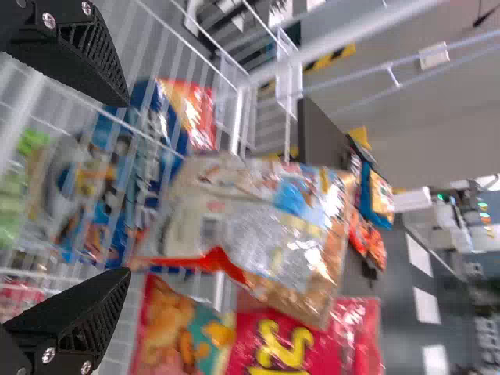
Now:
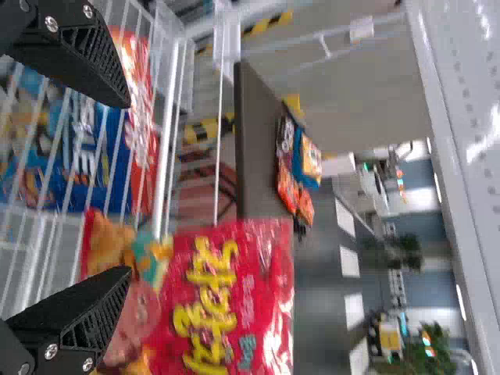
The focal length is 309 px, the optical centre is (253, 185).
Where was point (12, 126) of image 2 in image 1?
[84, 183]
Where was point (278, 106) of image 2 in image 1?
[343, 140]
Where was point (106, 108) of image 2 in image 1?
[170, 162]
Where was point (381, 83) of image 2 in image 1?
[461, 110]
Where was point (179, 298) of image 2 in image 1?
out of view
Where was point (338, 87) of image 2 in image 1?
[409, 118]
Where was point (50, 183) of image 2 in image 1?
[113, 239]
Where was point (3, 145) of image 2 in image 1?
[75, 201]
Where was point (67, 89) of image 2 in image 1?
[134, 144]
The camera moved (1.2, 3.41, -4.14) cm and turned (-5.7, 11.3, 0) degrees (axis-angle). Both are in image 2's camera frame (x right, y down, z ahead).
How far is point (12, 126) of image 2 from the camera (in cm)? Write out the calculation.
Same point in image 1: (84, 183)
Lens distortion: small
Corrected for the turn = (84, 183) rotated by (5.7, -11.3, 0) degrees = (-8, 149)
Disparity in y = 149 - 126 = 23 px
Pixels from centre = 149 - 185 = -36 px
Depth = (focal length * move down - pixels from centre * move ahead) / disparity = (309 * 3.41 - (-36) * (-4.14)) / 23 = (1053.69 - 149.04) / 23 = 904.65 / 23 = 39.3 cm
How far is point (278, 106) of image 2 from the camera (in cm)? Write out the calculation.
Same point in image 1: (343, 140)
Lens distortion: small
Corrected for the turn = (343, 140) rotated by (5.7, -11.3, 0) degrees = (281, 110)
Disparity in y = 110 - 106 = 4 px, too small to triangulate
Depth by eye ≈ 148.9 cm
